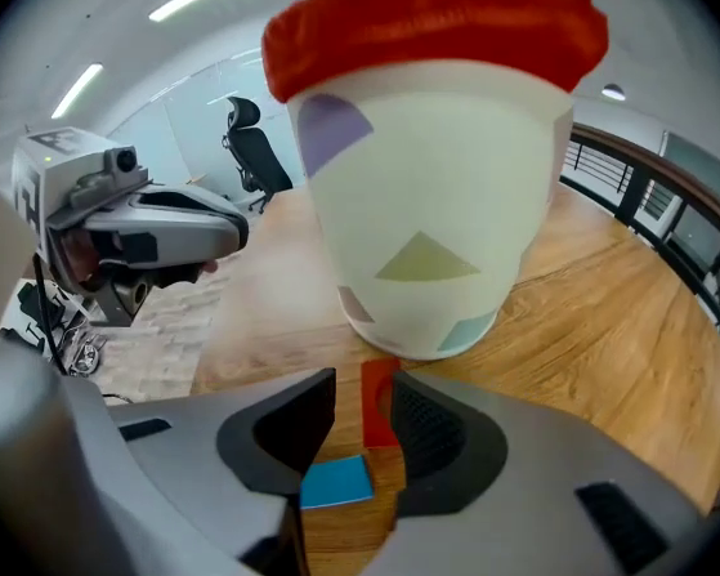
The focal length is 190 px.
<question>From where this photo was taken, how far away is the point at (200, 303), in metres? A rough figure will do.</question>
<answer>1.39 m</answer>
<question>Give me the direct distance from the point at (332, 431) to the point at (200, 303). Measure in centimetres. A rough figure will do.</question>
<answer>184 cm</answer>
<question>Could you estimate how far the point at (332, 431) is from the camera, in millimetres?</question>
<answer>135 mm</answer>
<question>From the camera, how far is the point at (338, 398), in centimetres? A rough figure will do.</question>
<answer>15 cm</answer>
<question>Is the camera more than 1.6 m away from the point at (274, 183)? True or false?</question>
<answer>False</answer>
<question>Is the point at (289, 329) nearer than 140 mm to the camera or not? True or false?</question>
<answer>False</answer>
